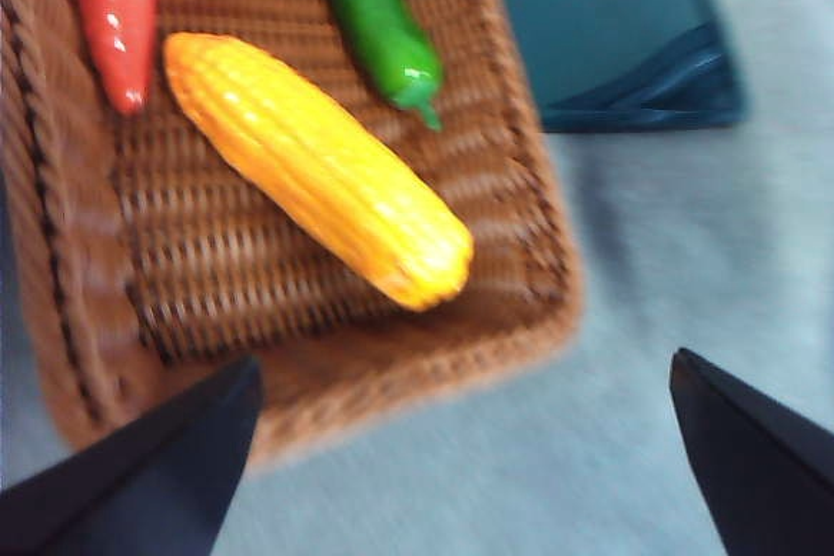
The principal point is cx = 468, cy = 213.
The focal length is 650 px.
Tell me the x, y and z of the corn as seen from the camera, in cm, with x right, y down, z forward.
Answer: [-6.5, -2.7, 23.8]
